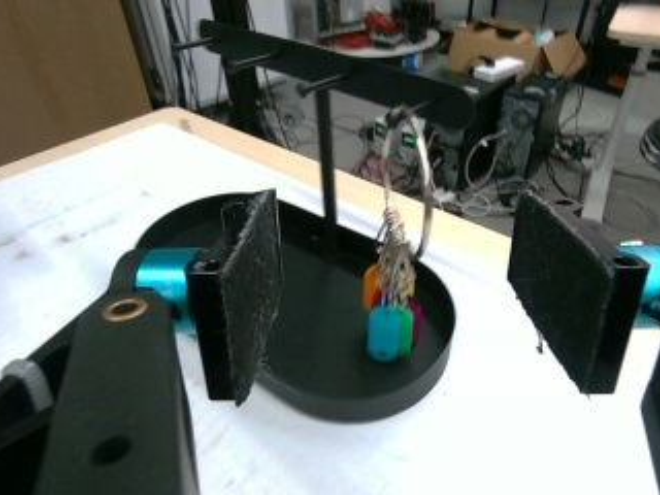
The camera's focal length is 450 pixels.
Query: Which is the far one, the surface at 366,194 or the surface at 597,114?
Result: The surface at 597,114
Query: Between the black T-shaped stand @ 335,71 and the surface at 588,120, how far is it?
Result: About 220.7cm
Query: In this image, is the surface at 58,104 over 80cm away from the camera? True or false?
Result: True
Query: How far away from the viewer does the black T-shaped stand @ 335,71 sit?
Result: About 29.4cm
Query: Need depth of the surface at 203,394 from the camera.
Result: About 31.9cm
